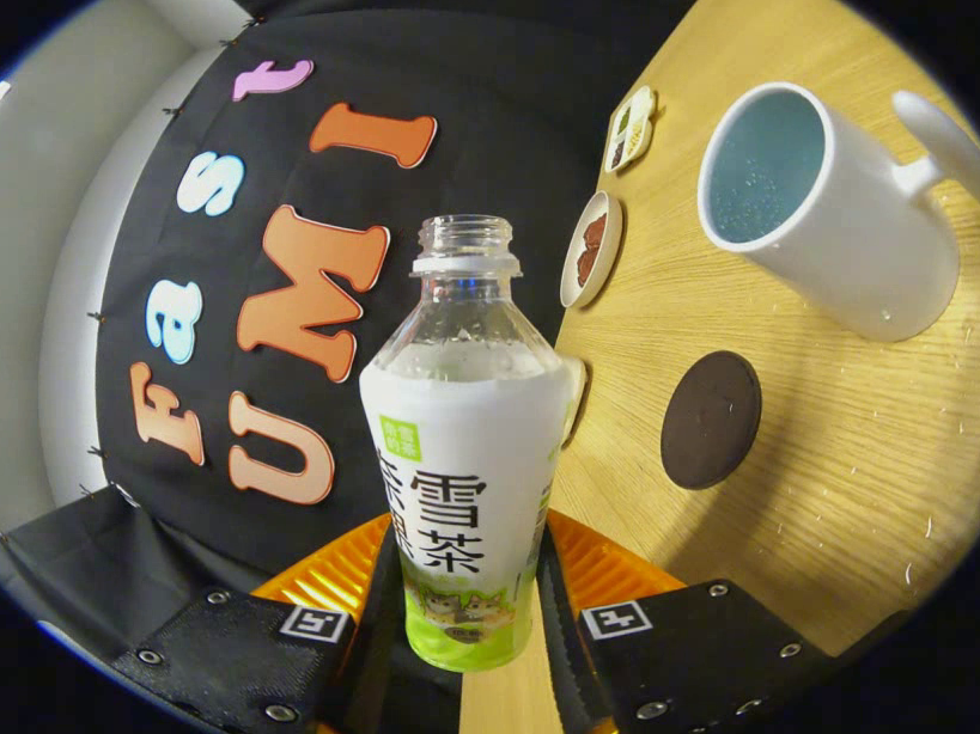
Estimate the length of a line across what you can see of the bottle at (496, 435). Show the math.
Real size ≈ 4.9 cm
Opposite edges: (379, 458), (565, 423)
Size in the image = √((565 - 379)² + (458 - 423)²) = 189 px
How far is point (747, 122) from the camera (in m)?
0.085
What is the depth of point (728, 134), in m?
0.093
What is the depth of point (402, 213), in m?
0.726
